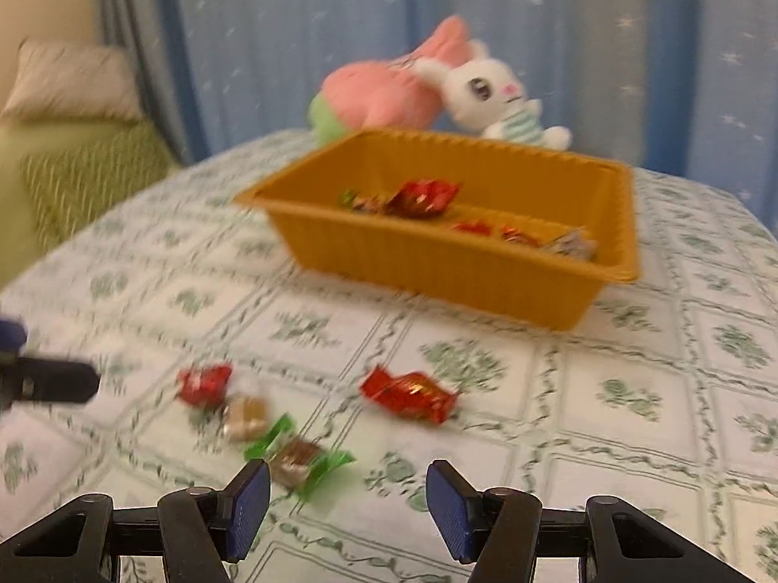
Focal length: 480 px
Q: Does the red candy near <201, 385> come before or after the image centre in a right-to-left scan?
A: after
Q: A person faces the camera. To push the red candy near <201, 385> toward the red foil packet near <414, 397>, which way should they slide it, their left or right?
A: left
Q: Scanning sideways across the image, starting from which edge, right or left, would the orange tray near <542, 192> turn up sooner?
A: right
